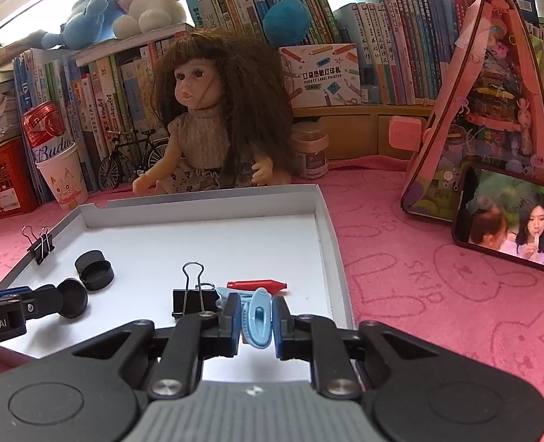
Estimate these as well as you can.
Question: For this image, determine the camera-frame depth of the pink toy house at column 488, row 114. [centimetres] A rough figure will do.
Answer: 22 centimetres

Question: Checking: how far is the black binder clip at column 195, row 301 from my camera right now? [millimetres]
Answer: 204 millimetres

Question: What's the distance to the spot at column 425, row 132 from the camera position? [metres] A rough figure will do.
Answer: 0.29 metres

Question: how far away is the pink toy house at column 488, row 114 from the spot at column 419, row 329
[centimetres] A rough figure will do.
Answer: 21 centimetres

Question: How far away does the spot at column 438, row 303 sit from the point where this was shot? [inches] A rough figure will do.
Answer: 8 inches

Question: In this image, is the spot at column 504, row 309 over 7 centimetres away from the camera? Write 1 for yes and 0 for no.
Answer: 1

